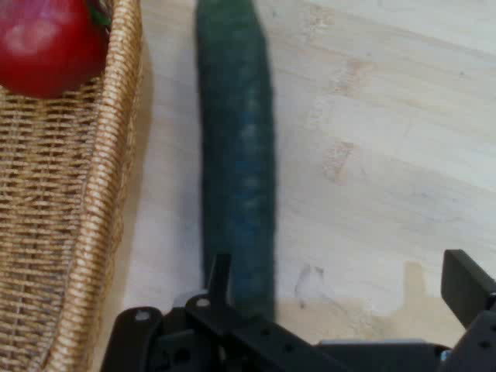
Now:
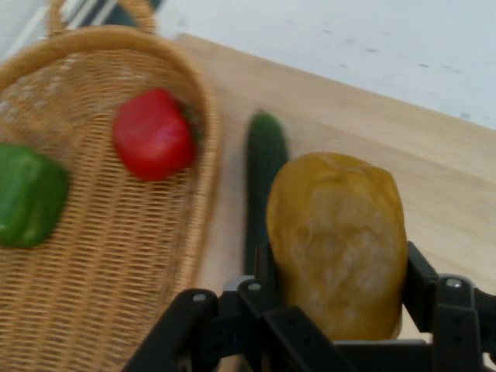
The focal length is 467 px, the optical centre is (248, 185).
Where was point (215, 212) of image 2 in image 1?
[148, 144]
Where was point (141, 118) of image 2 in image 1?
out of view
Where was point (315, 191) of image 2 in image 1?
out of view
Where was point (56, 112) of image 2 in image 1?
out of view
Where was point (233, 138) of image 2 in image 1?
[169, 31]
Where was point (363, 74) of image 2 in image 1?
out of view
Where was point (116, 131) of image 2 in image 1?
out of view
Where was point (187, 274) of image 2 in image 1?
[86, 247]
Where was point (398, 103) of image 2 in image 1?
out of view
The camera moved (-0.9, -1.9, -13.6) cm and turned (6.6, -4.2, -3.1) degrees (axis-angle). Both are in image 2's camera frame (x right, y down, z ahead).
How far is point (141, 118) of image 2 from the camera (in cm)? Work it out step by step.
Match in image 1: out of view, so can't triangulate
Estimated depth ≈ 37.1 cm
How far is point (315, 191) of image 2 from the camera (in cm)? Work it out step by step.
Match in image 1: out of view, so can't triangulate
Estimated depth ≈ 16.1 cm
